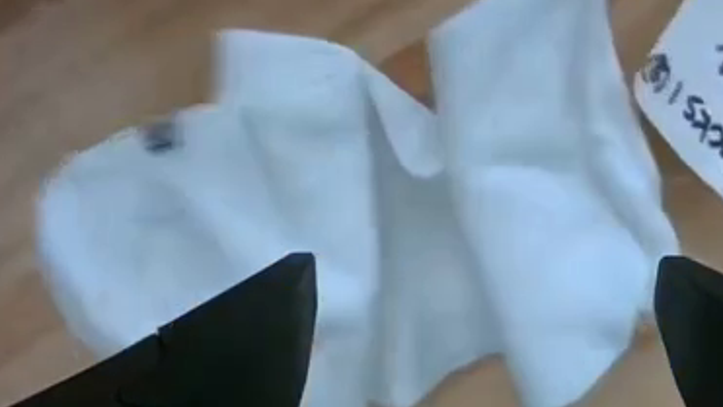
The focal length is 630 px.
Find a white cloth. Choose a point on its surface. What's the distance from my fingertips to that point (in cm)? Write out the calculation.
Where the fingertips would meet: pixel (483, 289), depth ~ 11.0 cm
White cloth: pixel (474, 213), depth ~ 13.5 cm
Ahead = object depth - fingertip depth = 13.5 - 11.0 = 2.5 cm
Right of the fingertips ~ 0.0 cm
Down from the fingertips ~ -1.2 cm
Distance = sqrt(ahead**2 + right**2 + down**2) = sqrt(2.5**2 + 0.0**2 + (-1.2)**2) = 2.8 cm
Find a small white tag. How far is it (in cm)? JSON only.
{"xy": [718, 94], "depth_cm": 15.1}
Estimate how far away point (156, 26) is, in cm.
13.3
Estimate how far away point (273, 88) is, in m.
0.13
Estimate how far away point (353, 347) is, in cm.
14.3
